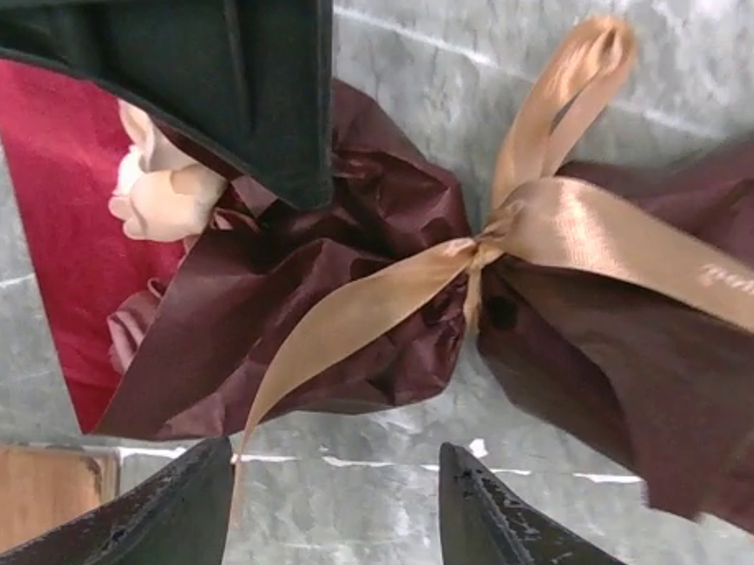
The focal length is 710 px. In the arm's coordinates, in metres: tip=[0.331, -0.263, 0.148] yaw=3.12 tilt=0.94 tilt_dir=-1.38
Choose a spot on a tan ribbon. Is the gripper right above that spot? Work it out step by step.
Tan ribbon: at (560, 224)
Going straight down, the gripper lands at: (443, 428)
Gap right in the picture ≈ 0.046 m
Gap up in the picture ≈ 0.062 m
Picture right, in the arm's axes = (cos(yaw), sin(yaw)) = (cos(3.12), sin(3.12)) = (-1.000, 0.022)
Picture up, in the arm's axes = (-sin(yaw), cos(yaw)) = (-0.022, -1.000)
Move = gap right × picture right + gap up × picture up = 0.046 × (-1.000, 0.022) + 0.062 × (-0.022, -1.000) = (-0.047, -0.061) m
New position = tip + move = (0.331, -0.263) + (-0.047, -0.061) = (0.284, -0.324) m
Distance to move = √((-0.047)² + (-0.061)²) = 0.077 m
Lined up (within 0.02 m)? 0.077 ≥ 0.02, so no
